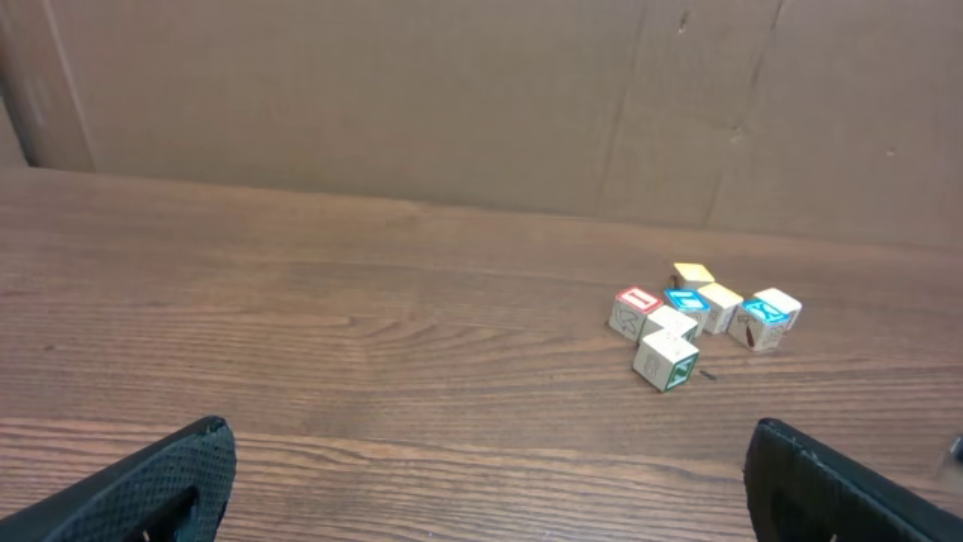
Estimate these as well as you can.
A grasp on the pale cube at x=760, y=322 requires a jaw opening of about 0.042m.
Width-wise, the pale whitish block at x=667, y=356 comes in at 0.040m.
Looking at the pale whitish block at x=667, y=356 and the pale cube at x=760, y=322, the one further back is the pale cube.
